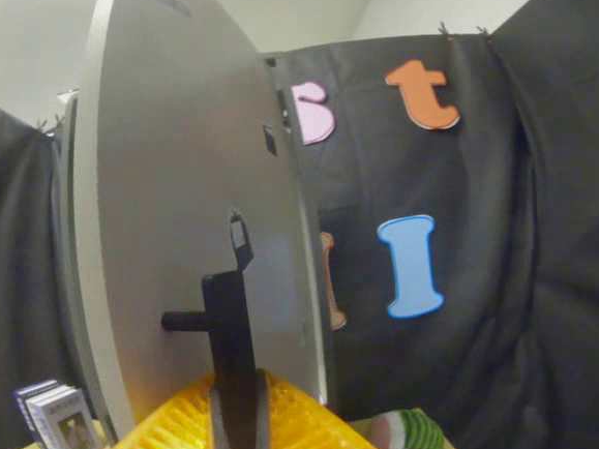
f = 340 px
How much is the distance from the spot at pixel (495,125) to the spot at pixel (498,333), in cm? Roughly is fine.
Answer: 62 cm
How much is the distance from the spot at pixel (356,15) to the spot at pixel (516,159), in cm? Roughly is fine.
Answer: 166 cm
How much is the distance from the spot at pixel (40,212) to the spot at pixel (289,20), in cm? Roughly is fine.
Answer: 189 cm
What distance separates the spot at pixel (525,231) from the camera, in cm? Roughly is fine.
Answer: 76 cm
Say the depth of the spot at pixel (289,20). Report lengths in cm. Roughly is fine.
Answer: 179 cm
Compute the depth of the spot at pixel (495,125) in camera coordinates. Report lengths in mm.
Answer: 775 mm
